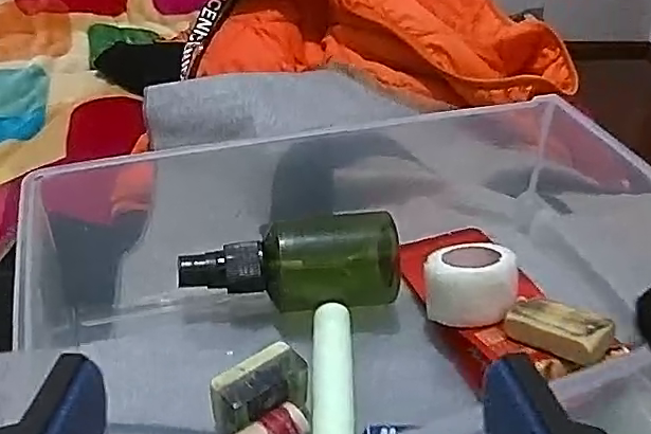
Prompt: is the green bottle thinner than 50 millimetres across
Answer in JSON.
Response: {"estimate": true}

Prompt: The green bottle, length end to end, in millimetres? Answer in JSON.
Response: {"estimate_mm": 93}

